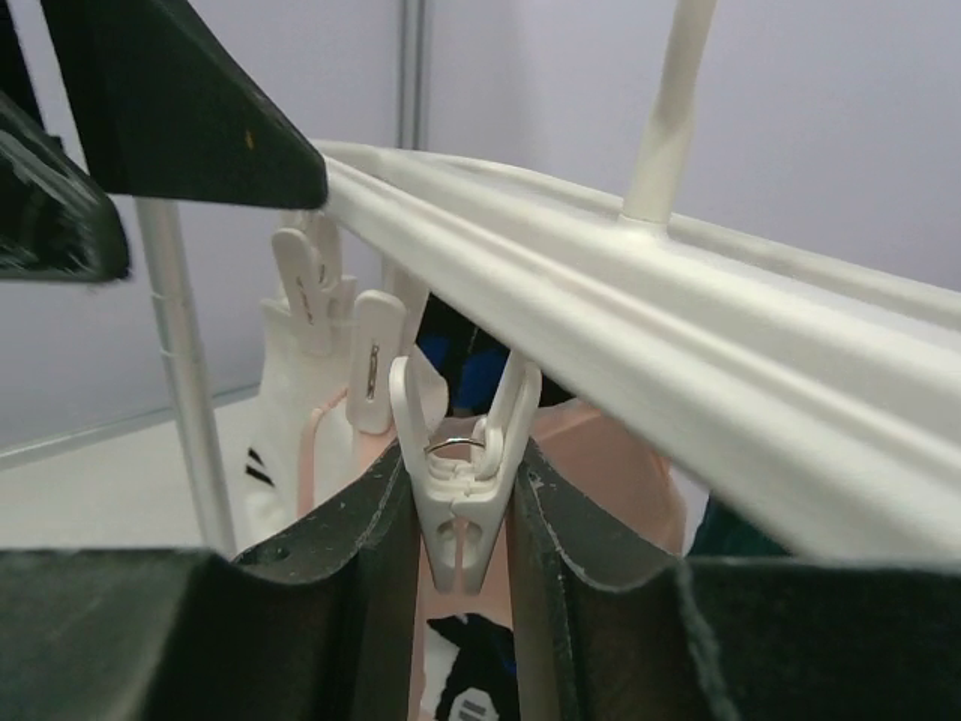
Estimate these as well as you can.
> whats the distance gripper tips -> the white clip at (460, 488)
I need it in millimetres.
roughly 33 mm
